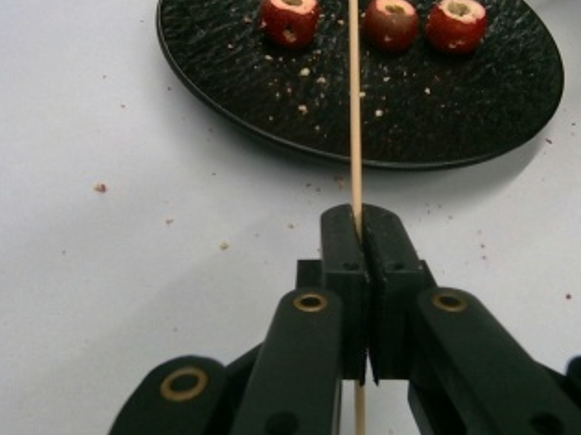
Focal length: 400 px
* **pixel (104, 24) z distance from camera:** 222 millimetres
* **distance from camera to pixel (128, 177):** 168 millimetres
* **pixel (131, 362) depth from viewpoint:** 129 millimetres
* **measured depth of pixel (272, 312):** 140 millimetres
* **pixel (76, 376) observed depth:** 126 millimetres
* **pixel (71, 235) z-depth:** 152 millimetres
